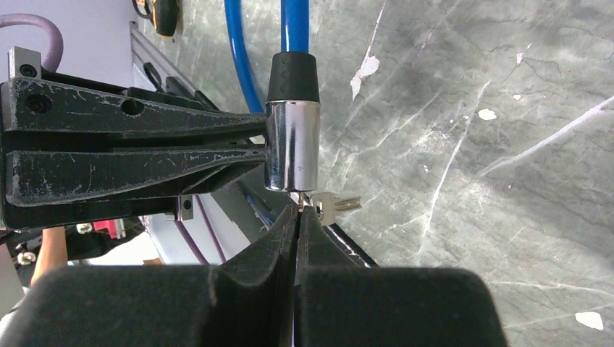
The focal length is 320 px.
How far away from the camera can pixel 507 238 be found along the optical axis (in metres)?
0.163

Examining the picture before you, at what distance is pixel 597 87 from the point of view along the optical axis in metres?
0.125

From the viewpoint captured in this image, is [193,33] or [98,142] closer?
[98,142]

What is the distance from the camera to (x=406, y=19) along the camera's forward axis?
0.585ft

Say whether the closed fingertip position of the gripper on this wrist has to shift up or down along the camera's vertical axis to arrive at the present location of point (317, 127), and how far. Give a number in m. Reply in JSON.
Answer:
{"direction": "up", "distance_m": 0.038}

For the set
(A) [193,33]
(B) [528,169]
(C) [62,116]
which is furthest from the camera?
(A) [193,33]

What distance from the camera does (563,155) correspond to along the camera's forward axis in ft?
0.452

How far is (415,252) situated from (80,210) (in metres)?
0.193

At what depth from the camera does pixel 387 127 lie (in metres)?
0.205

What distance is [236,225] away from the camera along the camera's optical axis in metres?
0.410

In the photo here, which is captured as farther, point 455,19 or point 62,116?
point 455,19

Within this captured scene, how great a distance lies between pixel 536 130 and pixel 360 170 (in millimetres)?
113

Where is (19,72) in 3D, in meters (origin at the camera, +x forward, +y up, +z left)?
(0.133, 0.043, 0.126)

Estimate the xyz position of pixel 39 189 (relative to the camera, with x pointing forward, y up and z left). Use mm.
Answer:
(123, -7, 108)

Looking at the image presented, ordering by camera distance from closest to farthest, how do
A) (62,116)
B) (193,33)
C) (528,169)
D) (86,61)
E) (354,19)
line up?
1. (62,116)
2. (528,169)
3. (354,19)
4. (193,33)
5. (86,61)

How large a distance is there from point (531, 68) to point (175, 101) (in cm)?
19.0

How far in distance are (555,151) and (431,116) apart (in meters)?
0.062

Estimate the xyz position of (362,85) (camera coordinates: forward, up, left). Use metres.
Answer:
(0.212, 0.058, -0.034)

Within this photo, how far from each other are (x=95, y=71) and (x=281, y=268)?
671 millimetres

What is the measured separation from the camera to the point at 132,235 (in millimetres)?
1385

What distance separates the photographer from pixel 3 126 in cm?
12.3

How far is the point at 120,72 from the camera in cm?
60.6

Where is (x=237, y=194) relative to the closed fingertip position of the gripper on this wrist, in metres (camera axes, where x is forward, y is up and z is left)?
(0.235, -0.009, 0.086)

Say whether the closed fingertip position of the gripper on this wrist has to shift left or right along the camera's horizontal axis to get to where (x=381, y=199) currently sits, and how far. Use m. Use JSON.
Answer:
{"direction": "right", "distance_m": 0.055}

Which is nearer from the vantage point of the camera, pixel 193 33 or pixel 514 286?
pixel 514 286

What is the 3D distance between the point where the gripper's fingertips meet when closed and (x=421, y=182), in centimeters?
8.7

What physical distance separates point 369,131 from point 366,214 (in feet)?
0.208
